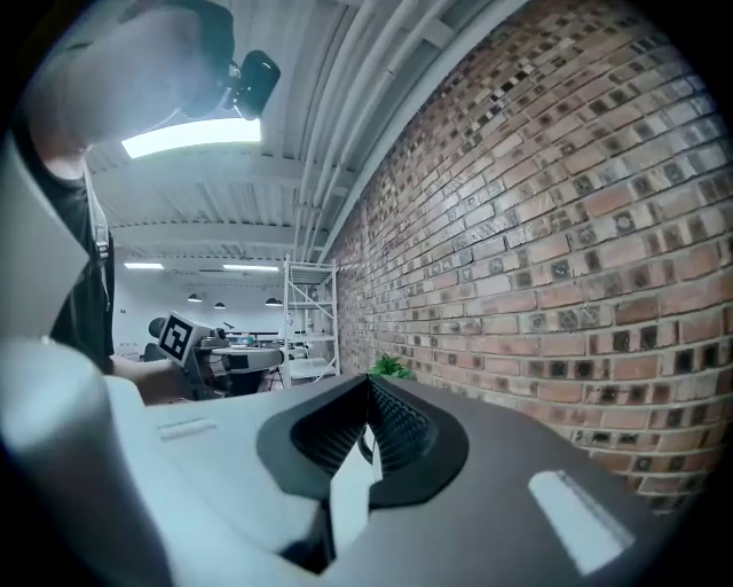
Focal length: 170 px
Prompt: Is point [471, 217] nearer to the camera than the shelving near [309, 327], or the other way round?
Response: Point [471, 217]

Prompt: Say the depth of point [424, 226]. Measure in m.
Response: 0.743 meters

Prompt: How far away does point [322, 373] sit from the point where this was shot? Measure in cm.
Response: 186.8 centimeters

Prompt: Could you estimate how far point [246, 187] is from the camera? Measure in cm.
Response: 184.2 centimeters

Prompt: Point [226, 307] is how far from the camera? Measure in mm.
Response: 3807 millimeters

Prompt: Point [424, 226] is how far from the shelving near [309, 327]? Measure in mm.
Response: 1774 millimeters

